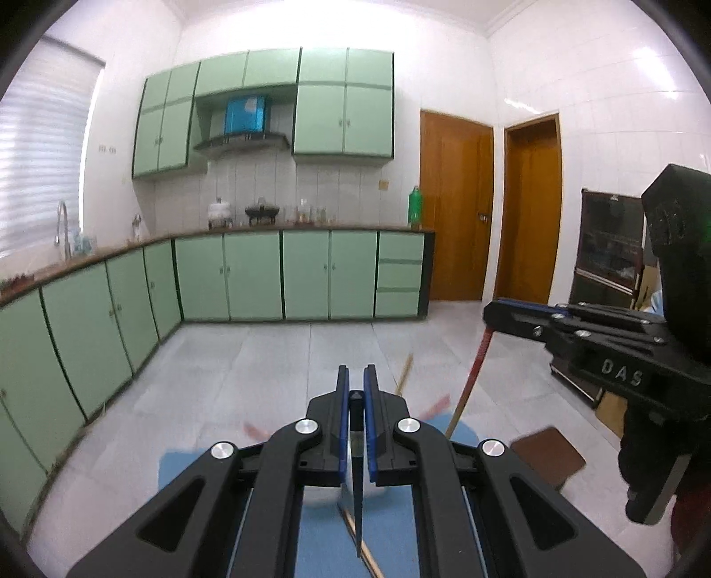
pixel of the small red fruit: not found
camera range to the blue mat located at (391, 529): 0.28 m
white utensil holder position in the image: (318, 500)
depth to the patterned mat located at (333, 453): patterned mat not found
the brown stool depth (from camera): 0.60 m
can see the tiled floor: true
